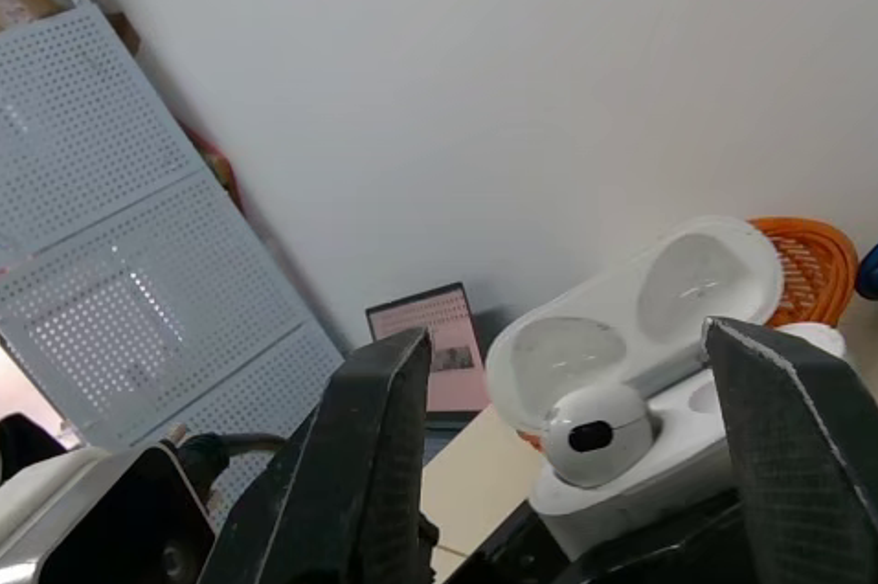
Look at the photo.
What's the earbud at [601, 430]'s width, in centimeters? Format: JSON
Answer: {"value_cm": 1.7}
